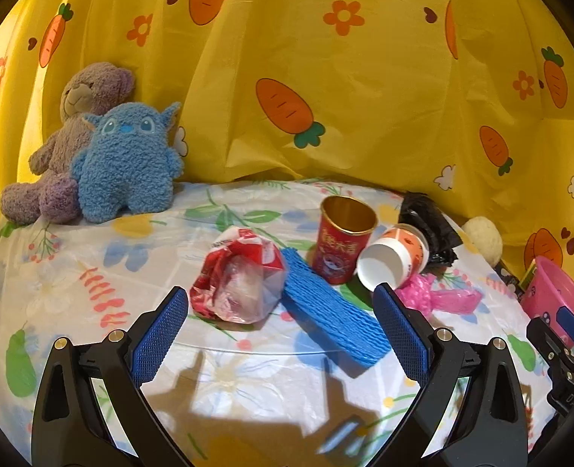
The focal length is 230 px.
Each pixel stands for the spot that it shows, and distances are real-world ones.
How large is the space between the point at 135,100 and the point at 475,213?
0.889 meters

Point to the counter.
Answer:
(57, 286)

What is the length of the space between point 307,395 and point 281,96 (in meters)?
0.444

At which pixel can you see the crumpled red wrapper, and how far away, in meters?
[242,276], 0.178 meters

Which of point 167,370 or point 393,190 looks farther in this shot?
point 393,190

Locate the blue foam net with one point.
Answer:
(332, 313)

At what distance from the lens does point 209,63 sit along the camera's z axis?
0.827 ft

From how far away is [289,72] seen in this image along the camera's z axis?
34.6 centimetres

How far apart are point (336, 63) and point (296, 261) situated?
1.141 ft

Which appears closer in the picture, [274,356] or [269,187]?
[274,356]

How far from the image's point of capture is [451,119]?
0.984 ft

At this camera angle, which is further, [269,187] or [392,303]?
[269,187]

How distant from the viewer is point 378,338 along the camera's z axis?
0.573ft

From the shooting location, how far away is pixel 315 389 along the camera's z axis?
0.151 meters

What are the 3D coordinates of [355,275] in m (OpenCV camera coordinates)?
(0.084, 0.052, 0.271)

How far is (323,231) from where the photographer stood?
9.00 inches

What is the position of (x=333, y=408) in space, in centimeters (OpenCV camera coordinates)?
(3.7, 13.5, 13.7)

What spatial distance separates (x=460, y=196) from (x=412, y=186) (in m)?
0.144

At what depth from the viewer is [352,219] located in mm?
259

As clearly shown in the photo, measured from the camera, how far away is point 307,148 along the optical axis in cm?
43.4
